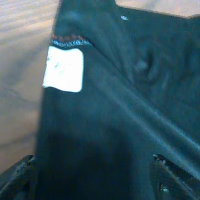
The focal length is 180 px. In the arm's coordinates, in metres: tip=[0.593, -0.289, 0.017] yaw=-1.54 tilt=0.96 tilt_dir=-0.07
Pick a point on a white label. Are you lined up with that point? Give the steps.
White label: at (63, 67)
Spot straight below the gripper: (88, 169)
Gap right in the image ≈ -0.021 m
Gap up in the image ≈ 0.071 m
Image right, in the arm's axes = (cos(yaw), sin(yaw)) = (cos(-1.54), sin(-1.54)) = (0.031, -1.000)
Image up, in the arm's axes = (-sin(yaw), cos(yaw)) = (1.000, 0.031)
Move = gap right × image right + gap up × image up = -0.021 × (0.031, -1.000) + 0.071 × (1.000, 0.031) = (0.070, 0.023) m
Goal = tip + move = (0.593, -0.289) + (0.070, 0.023) = (0.663, -0.266) m
Distance to move = √(0.070² + 0.023²) = 0.074 m
Lined up (within 0.02 m)? 0.074 ≥ 0.02, so no
